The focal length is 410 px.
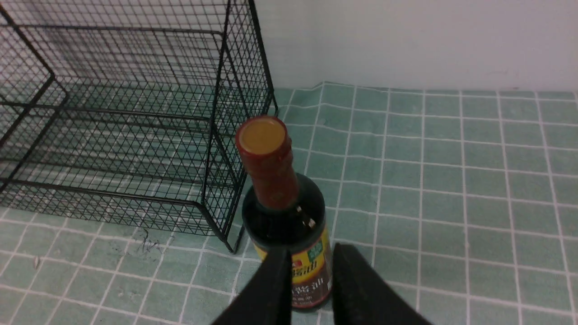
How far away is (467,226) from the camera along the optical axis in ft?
1.532

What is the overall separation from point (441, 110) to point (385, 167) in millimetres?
125

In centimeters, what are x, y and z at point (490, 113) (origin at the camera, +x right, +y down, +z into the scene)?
(27.2, -7.2, 55.4)

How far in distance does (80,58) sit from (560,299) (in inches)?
28.20

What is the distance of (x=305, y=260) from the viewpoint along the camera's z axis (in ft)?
0.347

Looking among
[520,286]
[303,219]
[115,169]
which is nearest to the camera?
[303,219]

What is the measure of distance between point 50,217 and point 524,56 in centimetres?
64.8

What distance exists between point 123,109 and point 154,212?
0.210 meters

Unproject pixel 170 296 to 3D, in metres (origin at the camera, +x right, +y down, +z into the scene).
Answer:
(-0.132, 0.145, 0.458)

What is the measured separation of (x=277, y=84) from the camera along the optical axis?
63.2 cm

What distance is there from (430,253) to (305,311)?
1.339ft

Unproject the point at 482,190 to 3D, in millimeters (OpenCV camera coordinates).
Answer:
(231, 29, 491)

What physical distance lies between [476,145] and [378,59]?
17.2 centimetres

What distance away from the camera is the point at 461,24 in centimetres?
49.6

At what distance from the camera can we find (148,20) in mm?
554

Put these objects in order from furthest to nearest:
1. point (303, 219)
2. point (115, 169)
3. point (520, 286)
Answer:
point (115, 169)
point (520, 286)
point (303, 219)

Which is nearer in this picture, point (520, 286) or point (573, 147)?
point (520, 286)

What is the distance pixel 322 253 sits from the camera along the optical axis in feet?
1.054

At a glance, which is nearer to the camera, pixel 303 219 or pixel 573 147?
pixel 303 219

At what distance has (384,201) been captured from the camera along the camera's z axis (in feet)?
1.630

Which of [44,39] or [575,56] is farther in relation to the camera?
[44,39]

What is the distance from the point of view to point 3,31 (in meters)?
0.607

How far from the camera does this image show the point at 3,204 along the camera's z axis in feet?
1.832
